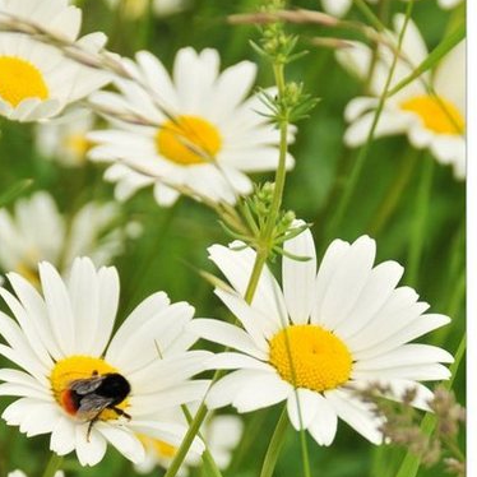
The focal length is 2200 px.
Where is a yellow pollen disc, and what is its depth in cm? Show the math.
Location: (310, 357)
Opposite edges: (269, 342), (350, 371)
Size in pixels = sqrt((350 - 269)^2 + (371 - 342)^2) = 86 px
True size: about 1.5 cm
Depth = focal length * true size / size in pixels = 2200 * 1.5 / 86 = 38.4 cm
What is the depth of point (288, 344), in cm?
39.0
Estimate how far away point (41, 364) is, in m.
0.407
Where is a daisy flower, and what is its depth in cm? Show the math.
Location: (322, 336)
Opposite edges: (199, 323), (449, 356)
Size in pixels = sqrt((449 - 199)^2 + (356 - 323)^2) = 252 px
True size: about 4.6 cm
Depth = focal length * true size / size in pixels = 2200 * 4.6 / 252 = 40.2 cm
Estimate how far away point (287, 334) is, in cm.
39.5
